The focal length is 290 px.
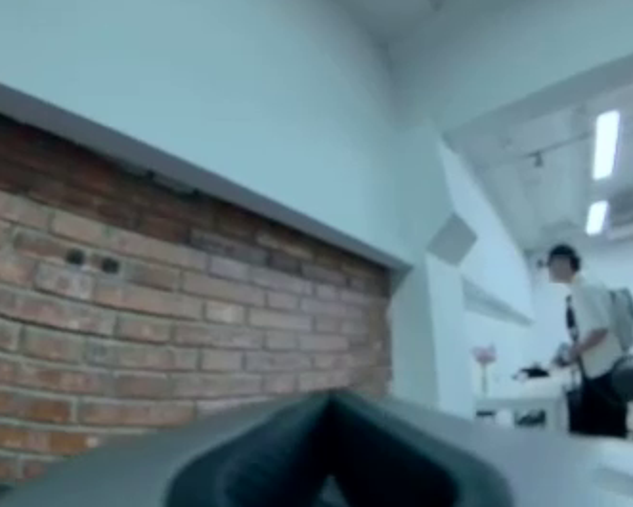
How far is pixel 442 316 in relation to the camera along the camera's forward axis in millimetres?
1154

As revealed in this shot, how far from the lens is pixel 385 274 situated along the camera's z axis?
4.153 feet

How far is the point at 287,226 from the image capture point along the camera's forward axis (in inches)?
36.10

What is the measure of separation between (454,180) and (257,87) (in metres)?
0.97

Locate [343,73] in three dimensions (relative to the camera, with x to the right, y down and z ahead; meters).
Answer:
(0.122, -0.841, 1.208)

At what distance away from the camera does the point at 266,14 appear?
90.3cm

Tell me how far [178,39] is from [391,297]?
3.956 feet

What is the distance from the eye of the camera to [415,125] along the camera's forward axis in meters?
1.48

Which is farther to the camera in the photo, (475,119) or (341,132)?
(475,119)

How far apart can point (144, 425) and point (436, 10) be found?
256.1cm

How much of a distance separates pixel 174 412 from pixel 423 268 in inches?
40.17

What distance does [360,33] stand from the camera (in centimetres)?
156.2

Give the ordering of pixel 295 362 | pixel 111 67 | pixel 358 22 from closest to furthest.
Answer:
pixel 111 67, pixel 295 362, pixel 358 22

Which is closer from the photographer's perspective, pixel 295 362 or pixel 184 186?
pixel 184 186

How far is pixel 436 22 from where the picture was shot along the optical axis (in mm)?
1517

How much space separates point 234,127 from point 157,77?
0.22m

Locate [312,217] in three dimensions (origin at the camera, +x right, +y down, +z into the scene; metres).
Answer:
(-0.011, -0.104, 0.813)

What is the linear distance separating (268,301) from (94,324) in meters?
0.44

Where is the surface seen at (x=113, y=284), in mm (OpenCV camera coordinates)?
(-419, 64, 526)

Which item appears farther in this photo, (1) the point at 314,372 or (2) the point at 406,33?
(2) the point at 406,33

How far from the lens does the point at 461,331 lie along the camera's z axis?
1.27m

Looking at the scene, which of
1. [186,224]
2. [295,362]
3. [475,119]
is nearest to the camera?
[186,224]

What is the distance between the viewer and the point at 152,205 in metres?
0.62
